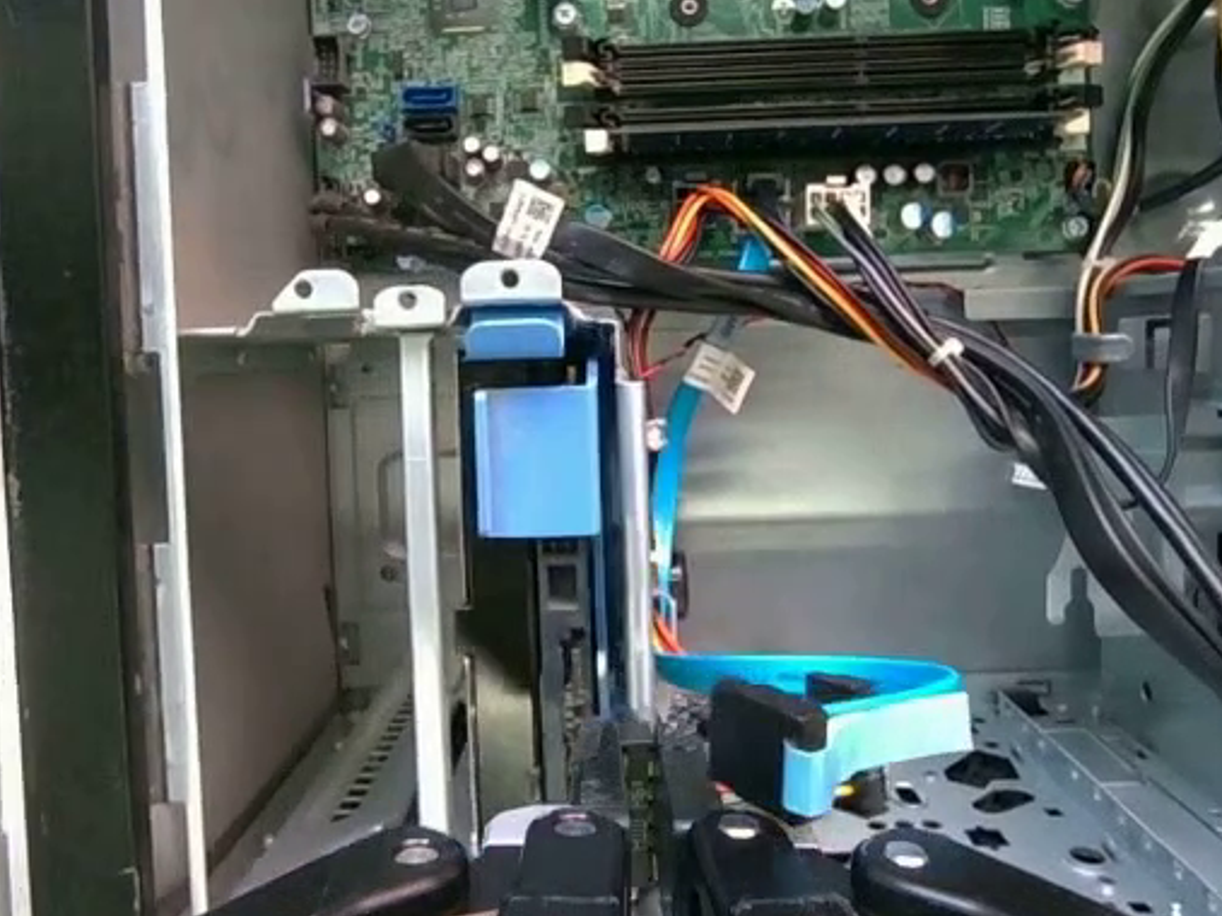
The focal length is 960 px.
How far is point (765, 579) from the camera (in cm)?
32.3
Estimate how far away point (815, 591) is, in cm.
32.2
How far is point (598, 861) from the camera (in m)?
0.11
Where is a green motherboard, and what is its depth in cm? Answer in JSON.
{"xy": [427, 3], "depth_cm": 30.1}
